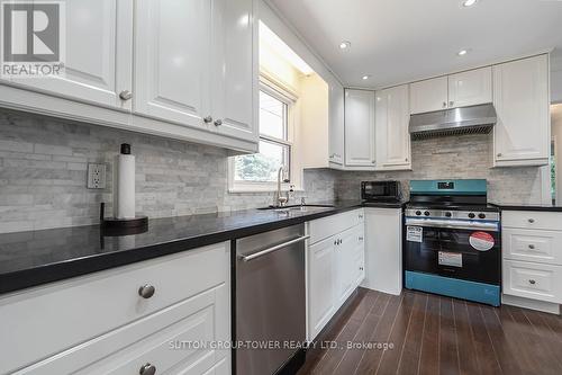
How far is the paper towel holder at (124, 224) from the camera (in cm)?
103.4
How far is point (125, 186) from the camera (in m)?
1.103
